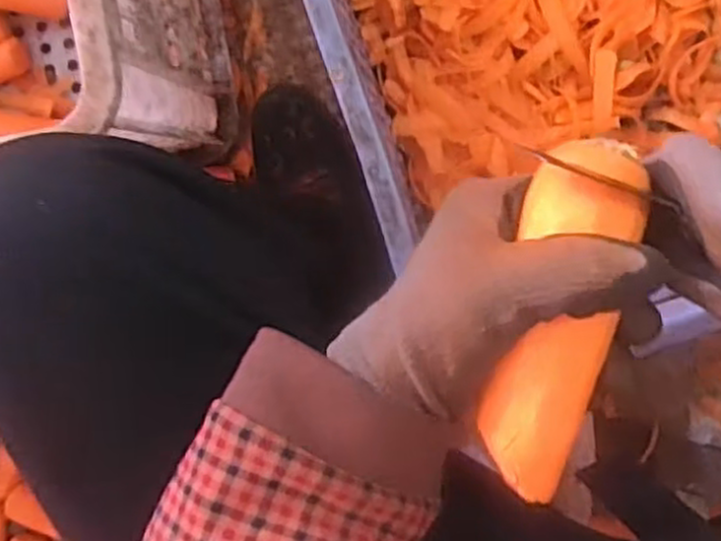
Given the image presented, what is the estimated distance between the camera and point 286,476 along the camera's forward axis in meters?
0.287

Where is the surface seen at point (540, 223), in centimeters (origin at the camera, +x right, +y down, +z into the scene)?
(6.9, -1.8, 29.0)

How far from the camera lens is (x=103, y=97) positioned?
413 millimetres

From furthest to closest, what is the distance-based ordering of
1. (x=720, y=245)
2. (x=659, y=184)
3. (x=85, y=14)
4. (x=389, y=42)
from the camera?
1. (x=389, y=42)
2. (x=85, y=14)
3. (x=659, y=184)
4. (x=720, y=245)

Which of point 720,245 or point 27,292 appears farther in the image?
point 27,292

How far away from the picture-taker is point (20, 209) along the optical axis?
287 millimetres

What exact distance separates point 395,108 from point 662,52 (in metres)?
0.229

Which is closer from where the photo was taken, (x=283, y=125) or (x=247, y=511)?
(x=247, y=511)

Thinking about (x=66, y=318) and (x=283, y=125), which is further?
(x=283, y=125)

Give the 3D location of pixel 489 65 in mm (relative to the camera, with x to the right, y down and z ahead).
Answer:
(108, -172, 624)

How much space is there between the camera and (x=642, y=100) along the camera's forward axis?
62.5cm

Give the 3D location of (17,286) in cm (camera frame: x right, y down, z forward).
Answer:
(-13.1, 0.6, 29.5)

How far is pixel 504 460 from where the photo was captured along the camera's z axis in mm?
305

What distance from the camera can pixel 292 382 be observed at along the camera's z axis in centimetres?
29.2

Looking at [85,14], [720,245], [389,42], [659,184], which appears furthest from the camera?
[389,42]

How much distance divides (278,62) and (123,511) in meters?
0.452

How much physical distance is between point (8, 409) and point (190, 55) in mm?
352

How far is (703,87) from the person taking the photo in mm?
632

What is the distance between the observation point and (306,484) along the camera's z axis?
11.32 inches

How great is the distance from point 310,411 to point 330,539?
0.154 ft

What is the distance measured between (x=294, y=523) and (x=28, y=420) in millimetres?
119

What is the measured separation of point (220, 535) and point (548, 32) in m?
0.487

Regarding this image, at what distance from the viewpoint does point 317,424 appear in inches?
11.44
